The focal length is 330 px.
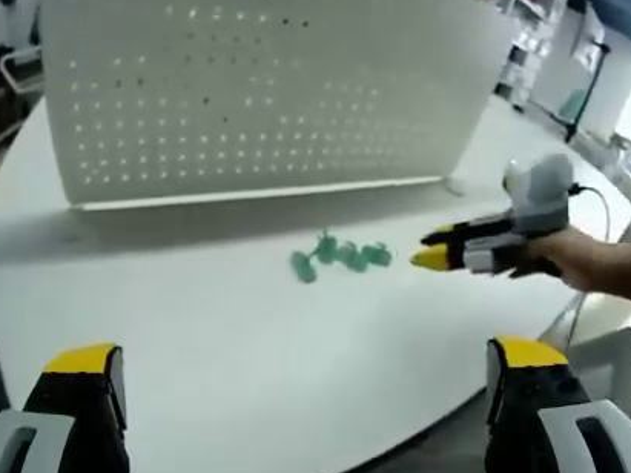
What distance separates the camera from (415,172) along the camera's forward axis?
1.997ft

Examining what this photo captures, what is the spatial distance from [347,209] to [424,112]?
21.0cm

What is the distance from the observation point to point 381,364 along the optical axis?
0.336 m

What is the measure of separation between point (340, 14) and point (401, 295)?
1.176 ft

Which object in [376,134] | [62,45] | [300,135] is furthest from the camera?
[376,134]

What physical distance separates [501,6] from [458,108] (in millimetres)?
3667

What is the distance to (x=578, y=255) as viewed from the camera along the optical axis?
246 mm

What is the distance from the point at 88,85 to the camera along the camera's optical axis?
0.258m

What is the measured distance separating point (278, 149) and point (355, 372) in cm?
30.0

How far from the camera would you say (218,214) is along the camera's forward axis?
0.436 metres

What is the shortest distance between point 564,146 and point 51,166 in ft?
7.070

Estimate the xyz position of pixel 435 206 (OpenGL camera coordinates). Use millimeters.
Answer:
(226, 52, -587)

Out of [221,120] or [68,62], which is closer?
[68,62]

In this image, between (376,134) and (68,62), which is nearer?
(68,62)

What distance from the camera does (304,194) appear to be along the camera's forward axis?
0.516 m

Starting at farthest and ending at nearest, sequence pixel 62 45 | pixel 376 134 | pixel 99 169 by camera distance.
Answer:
pixel 376 134 > pixel 99 169 > pixel 62 45

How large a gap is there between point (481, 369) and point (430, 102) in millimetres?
413

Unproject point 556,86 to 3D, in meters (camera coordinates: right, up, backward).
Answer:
(3.763, 2.125, -3.613)

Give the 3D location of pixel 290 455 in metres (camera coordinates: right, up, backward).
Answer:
(-0.019, -0.199, -0.247)

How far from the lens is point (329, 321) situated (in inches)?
14.27

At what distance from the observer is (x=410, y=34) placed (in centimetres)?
37.4

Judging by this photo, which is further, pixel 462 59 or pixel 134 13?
pixel 462 59

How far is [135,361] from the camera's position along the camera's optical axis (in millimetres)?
267
